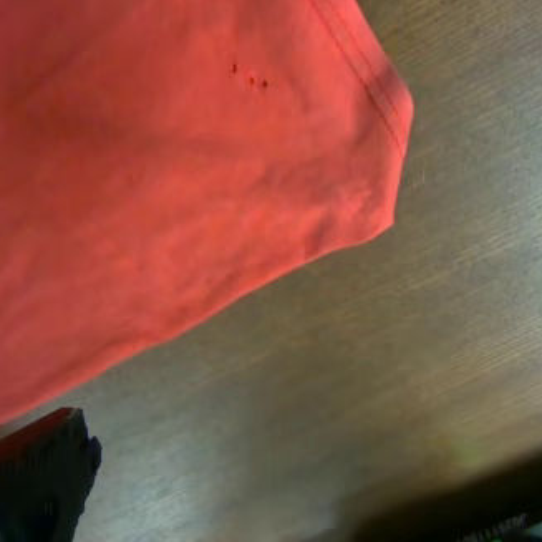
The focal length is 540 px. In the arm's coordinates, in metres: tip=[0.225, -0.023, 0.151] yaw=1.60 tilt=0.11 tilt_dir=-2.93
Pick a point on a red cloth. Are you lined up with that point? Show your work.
Red cloth: at (115, 113)
Spot straight below the gripper: (349, 208)
Offset right in the image ≈ -0.102 m
Offset up in the image ≈ 0.042 m
Image right, in the arm's axes = (cos(yaw), sin(yaw)) = (cos(1.60), sin(1.60)) = (-0.029, 1.000)
Image up, in the arm's axes = (-sin(yaw), cos(yaw)) = (-1.000, -0.029)
Move = offset right × image right + offset up × image up = -0.102 × (-0.029, 1.000) + 0.042 × (-1.000, -0.029) = (-0.039, -0.103) m
New position = tip + move = (0.225, -0.023) + (-0.039, -0.103) = (0.186, -0.126) m
Distance to move = √((-0.039)² + (-0.103)²) = 0.110 m
Lined up (within 0.02 m)? 0.110 ≥ 0.02, so no
